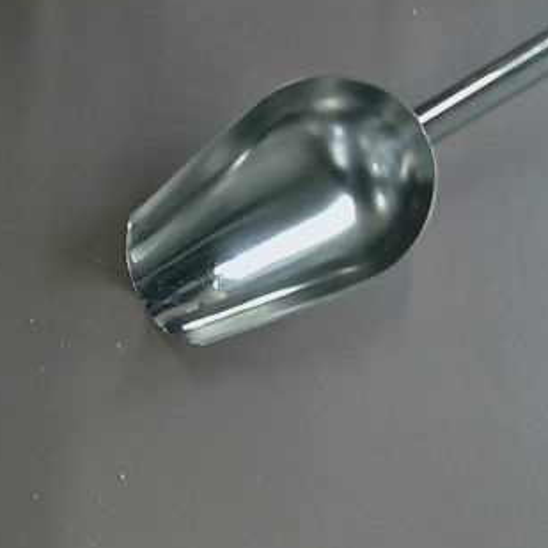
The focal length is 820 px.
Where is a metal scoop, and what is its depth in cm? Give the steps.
Position in the image: (311, 197)
Edge pixels: (334, 77), (414, 236)
Size in pixels = sqrt((414 - 334)**2 + (236 - 77)**2) = 178 px
True size ~ 8.1 cm
Distance from the camera = focal length * true size / size in pixels = 820 * 8.1 / 178 = 37.3 cm
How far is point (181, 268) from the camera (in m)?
0.386
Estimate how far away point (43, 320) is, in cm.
40.3
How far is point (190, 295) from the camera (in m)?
0.388
